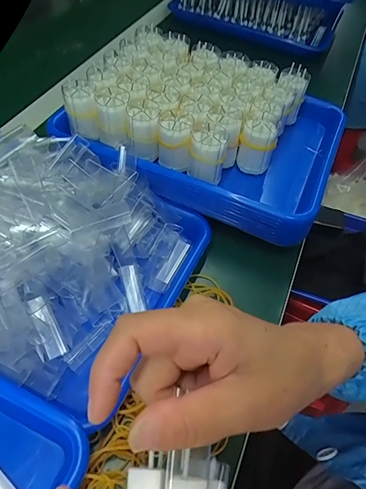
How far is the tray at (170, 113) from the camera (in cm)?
46.5
